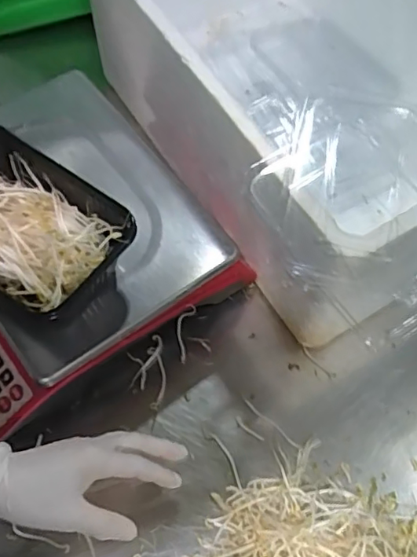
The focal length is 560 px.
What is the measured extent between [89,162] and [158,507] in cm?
35.6

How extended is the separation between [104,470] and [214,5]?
64.0cm

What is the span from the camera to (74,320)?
502 millimetres

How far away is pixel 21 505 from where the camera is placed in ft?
1.353

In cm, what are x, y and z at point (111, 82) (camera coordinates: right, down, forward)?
(-12.7, -25.6, 77.6)

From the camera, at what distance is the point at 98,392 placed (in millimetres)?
588

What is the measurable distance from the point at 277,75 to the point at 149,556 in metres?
0.618

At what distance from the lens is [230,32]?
795 millimetres

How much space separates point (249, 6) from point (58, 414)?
23.79 inches

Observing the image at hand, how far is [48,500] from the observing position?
0.416m

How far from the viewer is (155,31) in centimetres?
57.8

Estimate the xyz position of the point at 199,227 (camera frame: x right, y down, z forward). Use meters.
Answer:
(-0.007, -0.047, 0.550)

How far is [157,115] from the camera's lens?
68.3 centimetres

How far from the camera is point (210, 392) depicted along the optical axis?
1.893 ft

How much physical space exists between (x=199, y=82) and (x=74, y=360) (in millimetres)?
272

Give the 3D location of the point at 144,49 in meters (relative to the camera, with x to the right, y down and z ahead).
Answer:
(-0.069, -0.247, 0.643)

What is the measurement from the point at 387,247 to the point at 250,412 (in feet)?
0.747

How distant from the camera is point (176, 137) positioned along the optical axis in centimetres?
64.0
